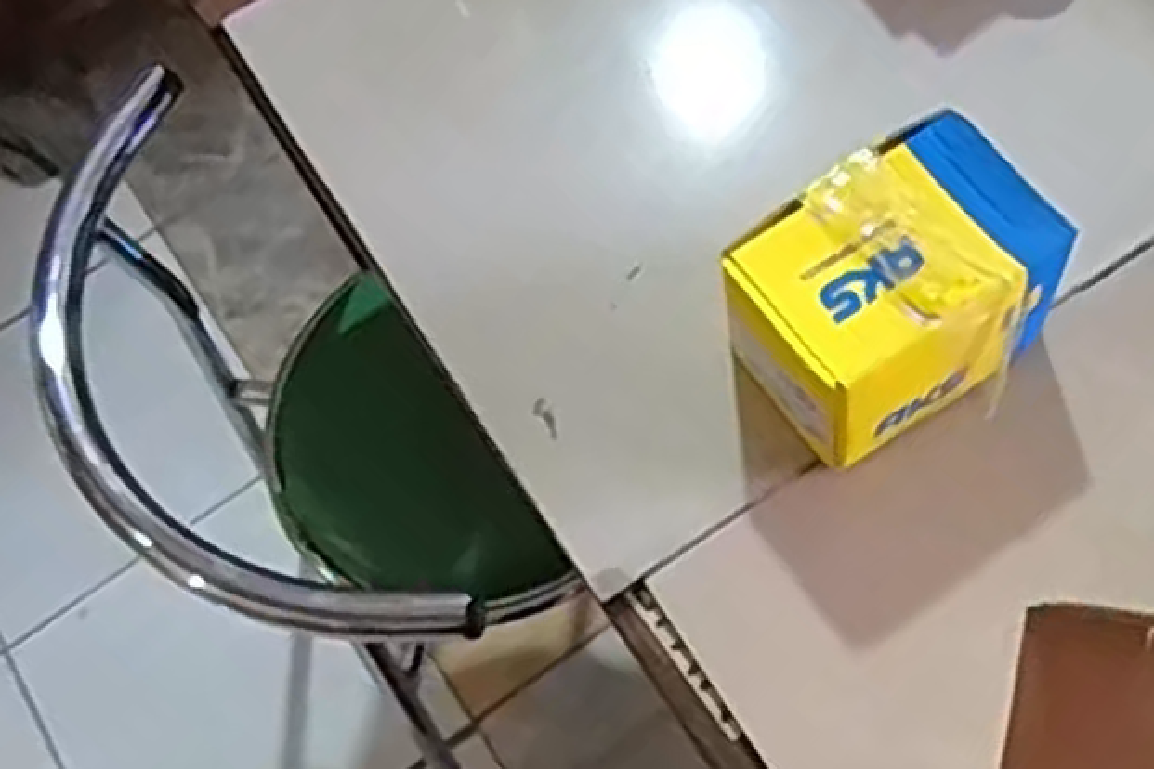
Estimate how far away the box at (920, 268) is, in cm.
65.7
